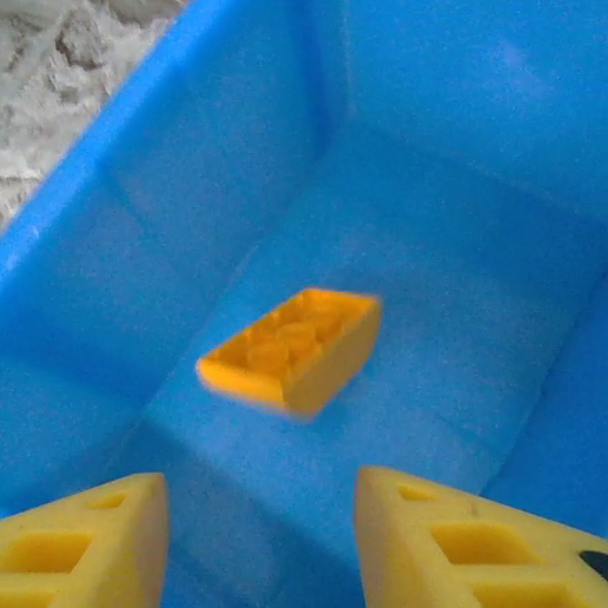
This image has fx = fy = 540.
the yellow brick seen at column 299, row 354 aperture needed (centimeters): 4
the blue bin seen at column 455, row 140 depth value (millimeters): 221
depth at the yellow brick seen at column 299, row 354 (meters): 0.17
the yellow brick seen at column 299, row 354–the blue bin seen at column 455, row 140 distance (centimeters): 12
